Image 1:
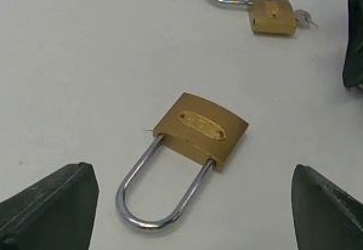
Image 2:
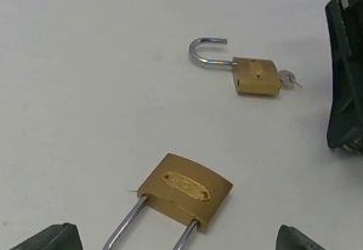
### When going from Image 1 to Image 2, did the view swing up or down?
up

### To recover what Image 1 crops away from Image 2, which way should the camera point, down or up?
up

